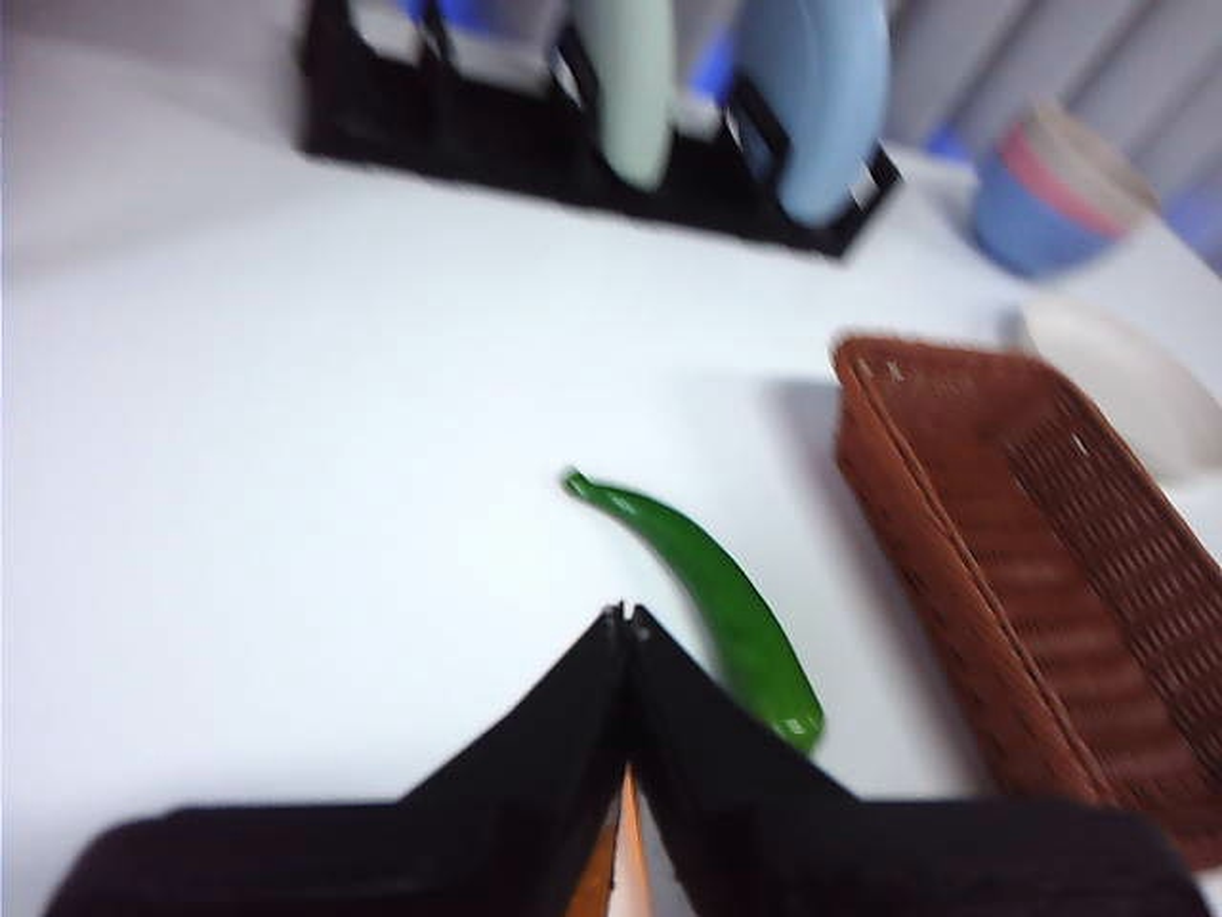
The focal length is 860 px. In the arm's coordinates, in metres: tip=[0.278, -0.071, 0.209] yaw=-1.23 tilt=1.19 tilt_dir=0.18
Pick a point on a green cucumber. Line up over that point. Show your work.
Green cucumber: pixel (709, 598)
Going straight down, the gripper lands: below the image
Error right in the image ≈ 0.106 m
Error up in the image ≈ 0.150 m
Image right, in the arm's axes = (cos(yaw), sin(yaw)) = (cos(-1.23), sin(-1.23)) = (0.334, -0.942)
Image up, in the arm's axes = (-sin(yaw), cos(yaw)) = (0.942, 0.334)
Move = error right · image right + error up · image up = 0.106 · (0.334, -0.942) + 0.150 · (0.942, 0.334) = (0.177, -0.050) m
Target = tip + move = (0.278, -0.071) + (0.177, -0.050) = (0.455, -0.121) m
Length of the move = √(0.177² + (-0.050)²) = 0.184 m
Lined up before the move (within 0.02 m)? 0.184 ≥ 0.02, so no
